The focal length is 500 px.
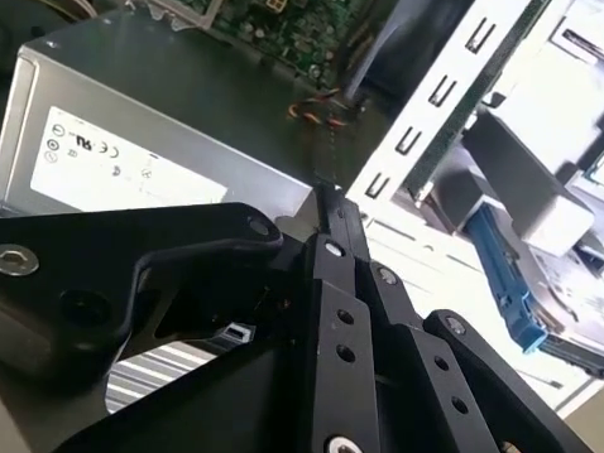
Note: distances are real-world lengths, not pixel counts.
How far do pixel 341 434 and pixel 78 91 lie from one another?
0.185 meters

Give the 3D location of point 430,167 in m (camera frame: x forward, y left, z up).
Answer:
(0.296, -0.076, 0.035)

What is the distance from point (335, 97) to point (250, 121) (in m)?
0.076

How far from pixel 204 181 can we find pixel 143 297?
13.6cm

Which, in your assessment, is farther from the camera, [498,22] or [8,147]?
[8,147]

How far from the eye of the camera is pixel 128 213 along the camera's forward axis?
3.65 inches

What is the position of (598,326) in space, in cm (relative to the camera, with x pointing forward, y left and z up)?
(29.0, -17.6, -5.9)

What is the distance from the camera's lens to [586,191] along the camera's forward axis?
36.9 centimetres

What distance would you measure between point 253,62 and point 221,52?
0.028 metres

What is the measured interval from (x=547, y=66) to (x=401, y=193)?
134 mm

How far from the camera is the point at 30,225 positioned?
0.261ft

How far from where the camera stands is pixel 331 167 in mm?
250

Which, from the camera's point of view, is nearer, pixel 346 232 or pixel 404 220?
pixel 346 232

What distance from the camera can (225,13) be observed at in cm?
31.6

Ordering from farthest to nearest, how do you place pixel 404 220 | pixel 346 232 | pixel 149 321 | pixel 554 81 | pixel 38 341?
1. pixel 404 220
2. pixel 554 81
3. pixel 346 232
4. pixel 149 321
5. pixel 38 341

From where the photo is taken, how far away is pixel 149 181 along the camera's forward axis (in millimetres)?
221

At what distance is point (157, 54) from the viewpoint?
0.831 ft

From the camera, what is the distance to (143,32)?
26.9 cm

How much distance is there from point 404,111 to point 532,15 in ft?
0.407

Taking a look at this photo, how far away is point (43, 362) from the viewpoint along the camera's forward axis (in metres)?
0.065

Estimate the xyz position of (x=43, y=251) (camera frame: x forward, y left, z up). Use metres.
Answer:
(0.076, 0.039, -0.004)

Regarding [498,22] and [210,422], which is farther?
[498,22]

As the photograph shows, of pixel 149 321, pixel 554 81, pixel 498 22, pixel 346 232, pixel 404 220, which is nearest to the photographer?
pixel 149 321
